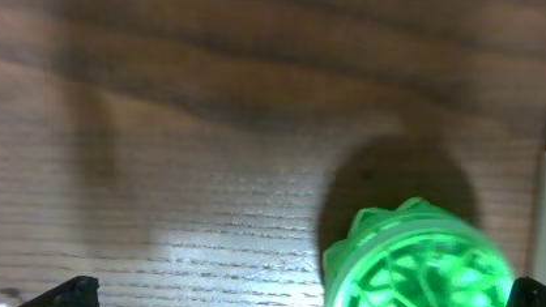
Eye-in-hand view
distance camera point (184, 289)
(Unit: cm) About 13.2cm.
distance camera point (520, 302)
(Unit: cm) About 8.3cm.
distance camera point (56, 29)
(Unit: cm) About 11.6cm.
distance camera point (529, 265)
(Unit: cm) About 13.3cm.
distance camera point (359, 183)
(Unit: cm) About 12.6cm.
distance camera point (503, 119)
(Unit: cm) About 12.3cm.
